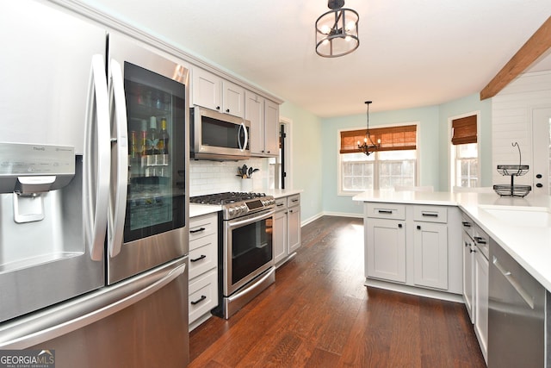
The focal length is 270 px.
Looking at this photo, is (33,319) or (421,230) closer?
(33,319)

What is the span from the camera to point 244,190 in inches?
147

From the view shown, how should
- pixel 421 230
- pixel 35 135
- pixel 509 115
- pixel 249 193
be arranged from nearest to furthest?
pixel 35 135 < pixel 421 230 < pixel 249 193 < pixel 509 115

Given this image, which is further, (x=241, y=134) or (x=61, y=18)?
(x=241, y=134)

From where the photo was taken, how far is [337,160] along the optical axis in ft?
22.1

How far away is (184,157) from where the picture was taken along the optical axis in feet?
4.93

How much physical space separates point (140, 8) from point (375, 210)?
274 cm

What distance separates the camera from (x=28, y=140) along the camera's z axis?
2.81ft

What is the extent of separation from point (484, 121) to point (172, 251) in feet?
17.6

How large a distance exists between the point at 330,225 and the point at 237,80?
369cm

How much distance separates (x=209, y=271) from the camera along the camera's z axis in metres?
2.13

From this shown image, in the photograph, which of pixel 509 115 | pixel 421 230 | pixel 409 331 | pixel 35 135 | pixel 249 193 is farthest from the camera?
pixel 509 115

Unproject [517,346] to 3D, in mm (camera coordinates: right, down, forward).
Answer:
(939, 627, 1036)

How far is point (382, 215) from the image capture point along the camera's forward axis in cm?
268

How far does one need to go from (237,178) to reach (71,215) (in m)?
2.63

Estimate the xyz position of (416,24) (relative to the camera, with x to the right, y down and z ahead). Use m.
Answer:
(1.28, -1.45, 2.44)

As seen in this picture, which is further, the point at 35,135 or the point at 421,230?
the point at 421,230

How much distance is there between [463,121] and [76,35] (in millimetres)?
5888

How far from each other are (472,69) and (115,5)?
4.16 m

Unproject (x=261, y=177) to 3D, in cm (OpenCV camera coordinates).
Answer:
(-22, -11, 414)

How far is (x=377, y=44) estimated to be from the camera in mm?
2807

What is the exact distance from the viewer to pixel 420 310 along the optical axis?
2.30m

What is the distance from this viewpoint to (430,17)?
91.7 inches
